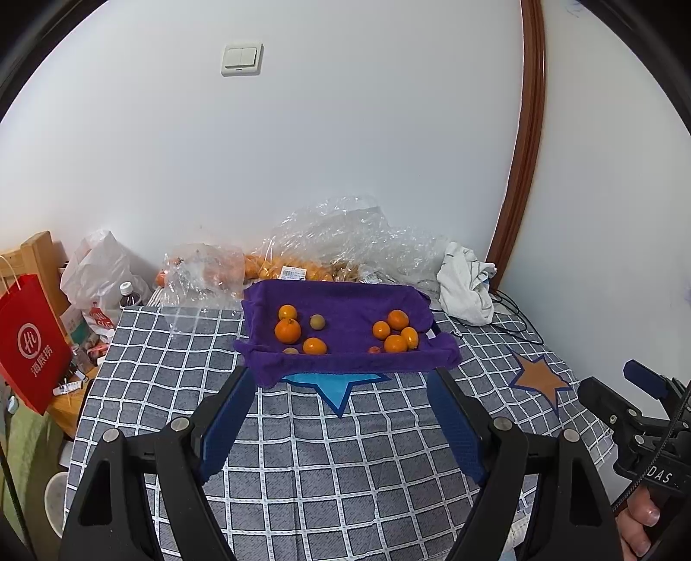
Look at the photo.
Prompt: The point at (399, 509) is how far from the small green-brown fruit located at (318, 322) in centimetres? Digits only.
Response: 32.5

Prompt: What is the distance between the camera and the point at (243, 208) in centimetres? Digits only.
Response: 57.8

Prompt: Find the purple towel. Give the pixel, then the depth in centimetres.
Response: (346, 302), 54.8 centimeters

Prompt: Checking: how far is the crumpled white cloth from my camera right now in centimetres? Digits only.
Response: 54.6

